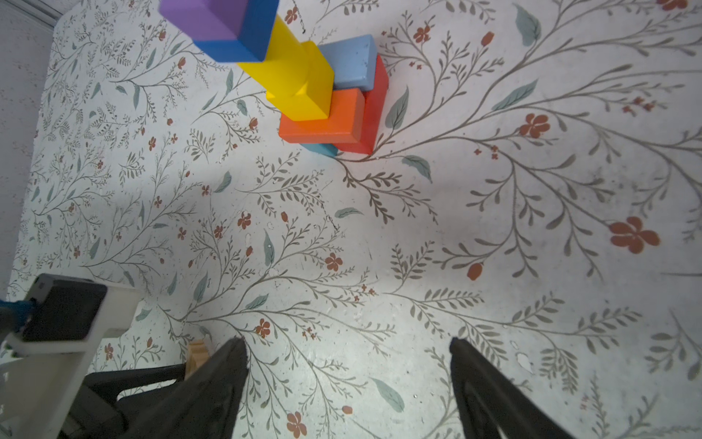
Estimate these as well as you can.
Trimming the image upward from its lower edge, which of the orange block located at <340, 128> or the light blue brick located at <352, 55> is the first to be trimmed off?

the orange block

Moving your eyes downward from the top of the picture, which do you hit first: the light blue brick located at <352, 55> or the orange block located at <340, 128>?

the light blue brick

